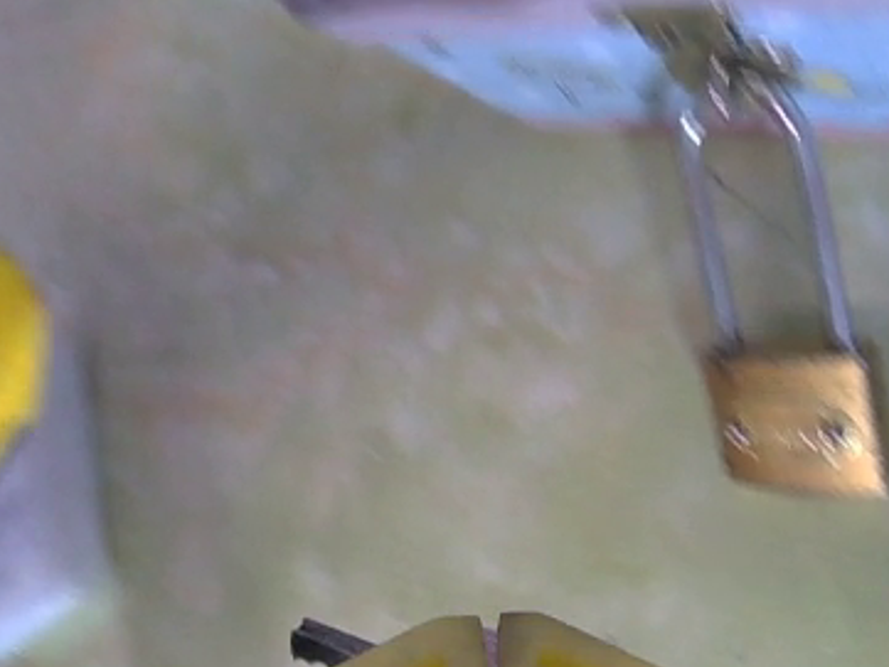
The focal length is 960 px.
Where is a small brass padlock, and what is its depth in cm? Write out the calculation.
Location: (799, 419)
Edges: (699, 266), (834, 237)
Apparent size = sqrt((834 - 699)^2 + (266 - 237)^2) = 138 px
Actual size ≈ 2.5 cm
Distance from the camera = focal length * actual size / apparent size = 960 * 2.5 / 138 = 17.4 cm
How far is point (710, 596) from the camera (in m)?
0.186
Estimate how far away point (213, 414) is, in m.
0.304
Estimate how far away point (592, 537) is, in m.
0.206
